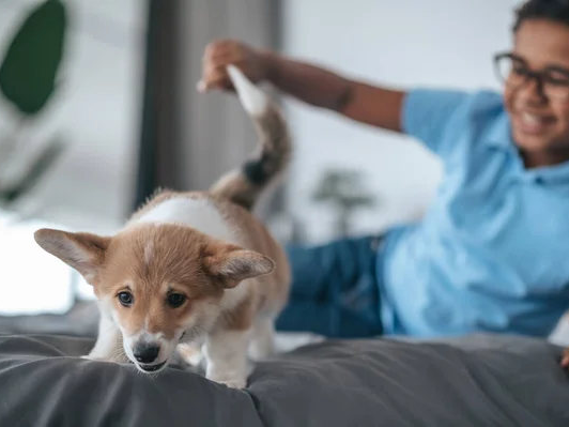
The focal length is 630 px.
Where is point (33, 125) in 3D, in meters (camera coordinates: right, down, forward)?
(-0.92, -0.32, 2.34)

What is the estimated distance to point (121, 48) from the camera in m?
2.83

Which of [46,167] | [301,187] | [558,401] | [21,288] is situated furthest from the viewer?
[301,187]

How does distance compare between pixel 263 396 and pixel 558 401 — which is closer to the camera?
pixel 263 396

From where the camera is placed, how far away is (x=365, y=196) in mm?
3072

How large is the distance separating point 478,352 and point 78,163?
85.0 inches

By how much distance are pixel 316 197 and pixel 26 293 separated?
136cm

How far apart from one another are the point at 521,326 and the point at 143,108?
1.97 metres

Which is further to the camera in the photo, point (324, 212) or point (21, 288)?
point (324, 212)

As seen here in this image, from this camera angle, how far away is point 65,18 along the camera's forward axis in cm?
197

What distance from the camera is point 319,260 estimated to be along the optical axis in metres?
1.59

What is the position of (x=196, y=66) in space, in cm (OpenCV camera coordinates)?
(-41, -69, 297)

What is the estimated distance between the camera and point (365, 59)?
3232 millimetres

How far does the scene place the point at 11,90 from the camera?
78.7 inches

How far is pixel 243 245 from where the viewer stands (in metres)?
0.91

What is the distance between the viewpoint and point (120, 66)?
2.82 m

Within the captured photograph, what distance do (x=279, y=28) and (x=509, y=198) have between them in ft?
8.62

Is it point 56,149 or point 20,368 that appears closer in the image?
point 20,368

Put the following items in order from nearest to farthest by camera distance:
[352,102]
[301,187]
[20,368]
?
[20,368], [352,102], [301,187]

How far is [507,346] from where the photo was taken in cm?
101

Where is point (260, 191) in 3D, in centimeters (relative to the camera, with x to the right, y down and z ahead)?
(-4, -4, 109)

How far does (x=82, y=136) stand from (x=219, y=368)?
2.11 meters

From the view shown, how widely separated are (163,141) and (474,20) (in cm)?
147
